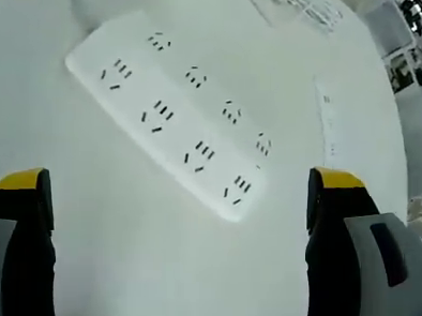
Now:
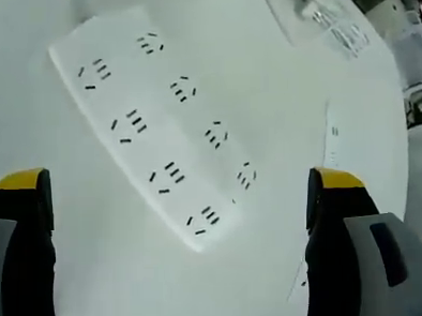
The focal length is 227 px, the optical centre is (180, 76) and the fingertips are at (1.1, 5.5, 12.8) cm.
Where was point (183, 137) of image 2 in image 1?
[204, 118]
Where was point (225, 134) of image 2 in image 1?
[238, 111]
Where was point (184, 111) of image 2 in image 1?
[201, 96]
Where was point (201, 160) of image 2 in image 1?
[223, 136]
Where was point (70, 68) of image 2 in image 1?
[91, 72]
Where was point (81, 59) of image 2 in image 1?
[102, 62]
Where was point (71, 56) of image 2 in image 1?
[91, 61]
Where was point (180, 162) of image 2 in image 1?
[207, 140]
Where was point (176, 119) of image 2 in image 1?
[195, 104]
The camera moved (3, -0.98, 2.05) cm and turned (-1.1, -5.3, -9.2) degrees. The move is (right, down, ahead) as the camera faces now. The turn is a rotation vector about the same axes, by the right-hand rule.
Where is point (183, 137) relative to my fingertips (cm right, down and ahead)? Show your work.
In image 1: (204, 118)
Lens distortion: small
Without the rotation = (204, 118) rotated by (1.1, 5.3, 9.2) degrees = (218, 119)
Parallax in x = 218 - 183 = 35 px
Pixels from centre = 218 - 180 = 38 px
Depth = (focal length * move right - pixels from centre * move ahead) / parallax = (227 * 3 - 38 * 2.05) / 35 = (681 - 77.9) / 35 = 603.1 / 35 = 17.2 cm
Right of the camera ~ 0.3 cm
Down from the camera ~ 4.8 cm
Offset = (right, down, depth) - fingertips = (0.3, 4.8, 17.2) - (1.1, 5.5, 12.8) = (-0.8, -0.7, 4.4) cm
Would closing now pinch that exact spot? no
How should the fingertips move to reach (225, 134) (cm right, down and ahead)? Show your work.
In image 1: (238, 111)
Lens distortion: small
Without the rotation = (238, 111) rotated by (1.1, 5.3, 9.2) degrees = (254, 118)
Parallax in x = 254 - 225 = 29 px
Pixels from centre = 254 - 180 = 74 px
Depth = (focal length * move right - pixels from centre * move ahead) / parallax = (227 * 3 - 74 * 2.05) / 29 = (681 - 151.7) / 29 = 529.3 / 29 = 18.3 cm
Right of the camera ~ 3.8 cm
Down from the camera ~ 4.8 cm
Offset = (right, down, depth) - fingertips = (3.8, 4.8, 18.3) - (1.1, 5.5, 12.8) = (2.7, -0.7, 5.5) cm
Would closing now pinch that exact spot? no
